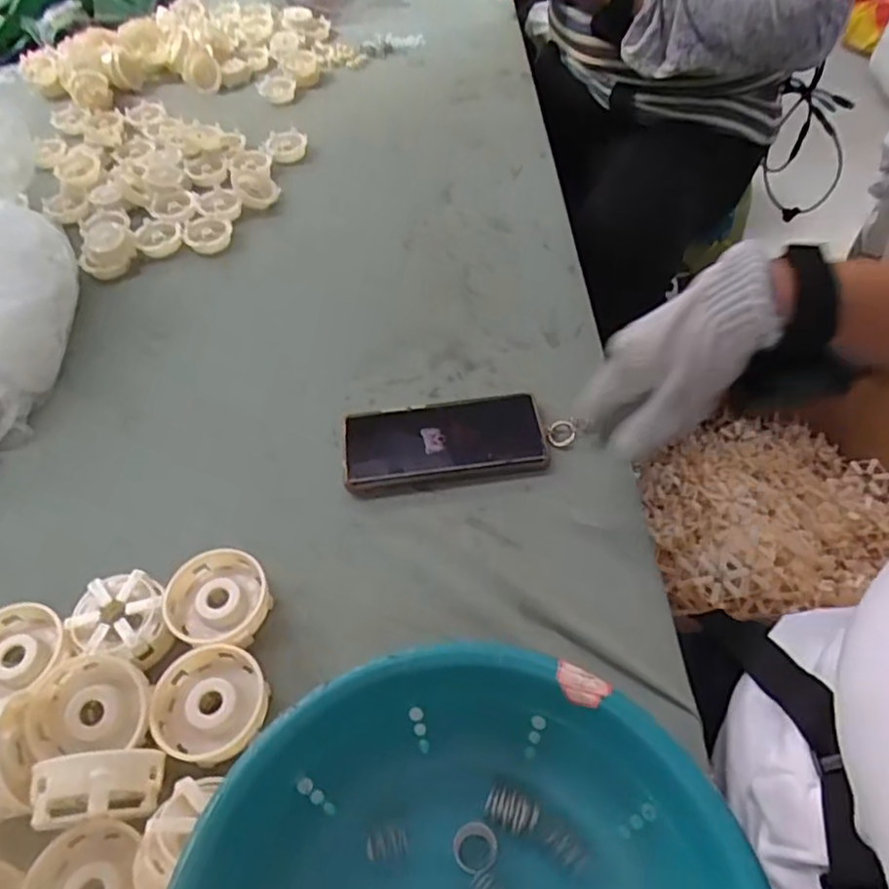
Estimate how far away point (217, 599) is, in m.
0.454
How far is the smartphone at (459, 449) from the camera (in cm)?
55.6
